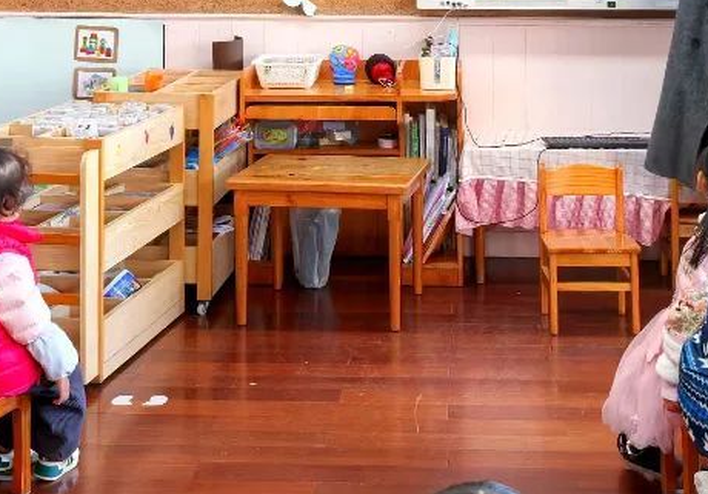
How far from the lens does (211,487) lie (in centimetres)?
427

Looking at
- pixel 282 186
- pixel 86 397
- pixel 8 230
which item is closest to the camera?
pixel 8 230

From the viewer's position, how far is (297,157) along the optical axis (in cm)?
646

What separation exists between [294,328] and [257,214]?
84cm

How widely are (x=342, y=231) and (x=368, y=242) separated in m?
0.12

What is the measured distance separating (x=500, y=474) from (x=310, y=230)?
2.35 metres

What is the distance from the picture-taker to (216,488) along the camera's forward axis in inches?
168

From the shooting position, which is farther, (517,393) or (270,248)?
(270,248)

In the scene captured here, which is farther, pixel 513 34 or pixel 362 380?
pixel 513 34

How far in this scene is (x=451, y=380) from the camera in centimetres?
524

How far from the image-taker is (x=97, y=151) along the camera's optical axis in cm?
480

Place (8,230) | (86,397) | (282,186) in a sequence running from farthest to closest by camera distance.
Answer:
(282,186), (86,397), (8,230)

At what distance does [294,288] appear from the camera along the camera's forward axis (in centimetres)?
660

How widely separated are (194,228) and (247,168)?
299 mm

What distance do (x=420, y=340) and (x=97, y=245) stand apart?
1.33m

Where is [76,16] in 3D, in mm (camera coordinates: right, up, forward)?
(-1136, 945, 6892)

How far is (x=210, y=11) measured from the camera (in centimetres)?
686

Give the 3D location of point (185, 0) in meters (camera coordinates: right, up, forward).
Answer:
(-0.69, 1.01, 6.87)

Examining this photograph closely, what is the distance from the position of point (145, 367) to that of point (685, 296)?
2103 mm

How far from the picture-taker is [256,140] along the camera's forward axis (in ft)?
22.0

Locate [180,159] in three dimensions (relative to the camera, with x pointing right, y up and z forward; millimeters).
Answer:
(-597, 304, 5823)

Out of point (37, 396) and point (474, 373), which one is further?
point (474, 373)

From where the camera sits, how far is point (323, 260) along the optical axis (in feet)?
21.6
